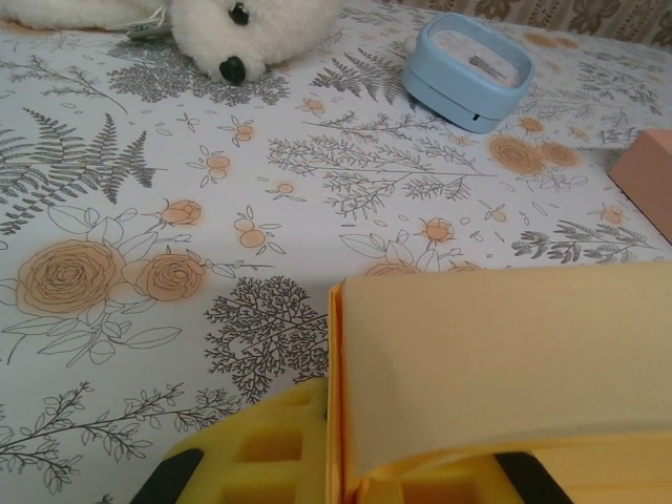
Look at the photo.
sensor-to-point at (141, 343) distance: 6.4 inches
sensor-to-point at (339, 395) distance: 2.8 inches
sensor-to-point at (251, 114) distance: 10.8 inches
